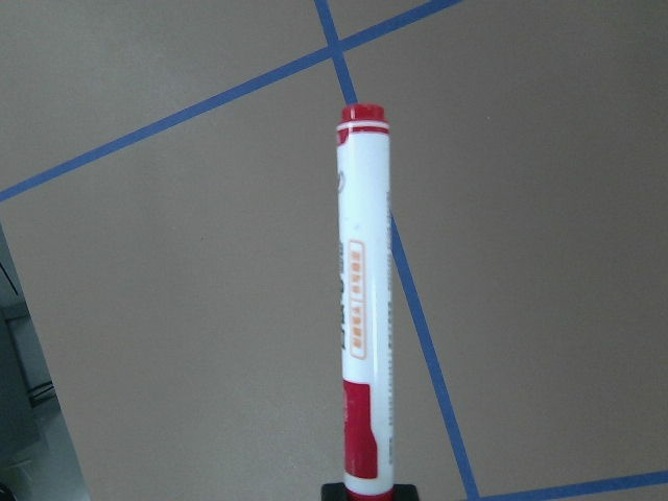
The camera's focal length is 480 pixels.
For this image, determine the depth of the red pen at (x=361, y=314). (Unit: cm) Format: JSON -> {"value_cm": 12.6}
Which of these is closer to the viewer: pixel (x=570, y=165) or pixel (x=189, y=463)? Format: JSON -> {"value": "pixel (x=570, y=165)"}
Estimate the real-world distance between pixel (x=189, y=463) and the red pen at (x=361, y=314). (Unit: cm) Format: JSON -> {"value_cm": 43.6}
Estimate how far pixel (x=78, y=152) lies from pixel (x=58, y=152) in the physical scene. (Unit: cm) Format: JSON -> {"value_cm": 2.4}
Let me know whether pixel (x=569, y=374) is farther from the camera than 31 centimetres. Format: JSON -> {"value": true}
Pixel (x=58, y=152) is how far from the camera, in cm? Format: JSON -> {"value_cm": 48.4}
